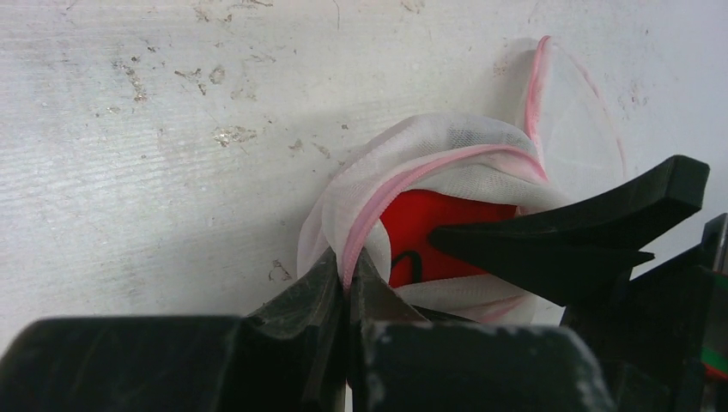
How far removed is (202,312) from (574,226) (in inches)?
7.14

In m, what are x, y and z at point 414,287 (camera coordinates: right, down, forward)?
(0.030, 0.043, 0.211)

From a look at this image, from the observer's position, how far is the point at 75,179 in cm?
16.9

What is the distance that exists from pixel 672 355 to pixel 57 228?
23.6cm

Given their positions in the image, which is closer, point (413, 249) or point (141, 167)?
point (141, 167)

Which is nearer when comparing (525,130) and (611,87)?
(525,130)

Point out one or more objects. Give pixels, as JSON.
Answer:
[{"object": "white mesh laundry bag", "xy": [446, 142]}]

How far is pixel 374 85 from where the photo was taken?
236mm

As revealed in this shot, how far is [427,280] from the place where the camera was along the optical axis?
219 millimetres

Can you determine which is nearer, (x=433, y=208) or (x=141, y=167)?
(x=141, y=167)

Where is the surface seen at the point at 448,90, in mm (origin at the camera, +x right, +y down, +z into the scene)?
(61, -85, 262)

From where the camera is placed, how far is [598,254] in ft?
0.492

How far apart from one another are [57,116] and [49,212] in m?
0.044

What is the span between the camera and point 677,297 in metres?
0.113

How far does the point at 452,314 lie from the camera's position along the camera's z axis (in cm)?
22.0

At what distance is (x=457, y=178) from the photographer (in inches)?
7.87

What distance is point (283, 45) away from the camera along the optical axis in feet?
0.694

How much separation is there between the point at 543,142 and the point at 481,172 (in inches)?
5.33
